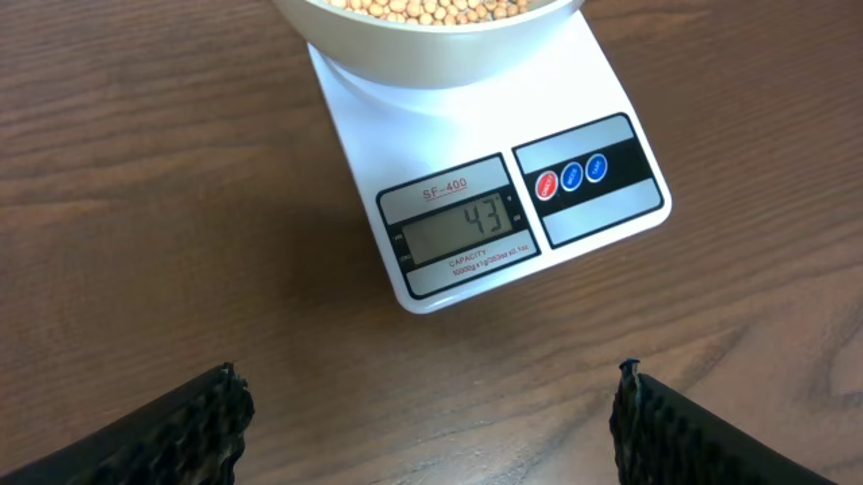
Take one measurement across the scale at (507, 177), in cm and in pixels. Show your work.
Actual span: about 15.0 cm
Edge pixels: (356, 185), (621, 87)
Span in pixels = sqrt((621 - 356)^2 + (185 - 87)^2) = 283 px
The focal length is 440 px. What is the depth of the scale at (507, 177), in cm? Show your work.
Depth = focal length * actual span / span in pixels = 440 * 15.0 / 283 = 23.3 cm
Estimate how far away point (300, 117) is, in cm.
24.3
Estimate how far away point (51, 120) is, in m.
0.235
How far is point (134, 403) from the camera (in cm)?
20.1
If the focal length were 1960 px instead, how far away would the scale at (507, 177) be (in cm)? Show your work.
Depth = focal length * actual span / span in pixels = 1960 * 15.0 / 283 = 103.9 cm
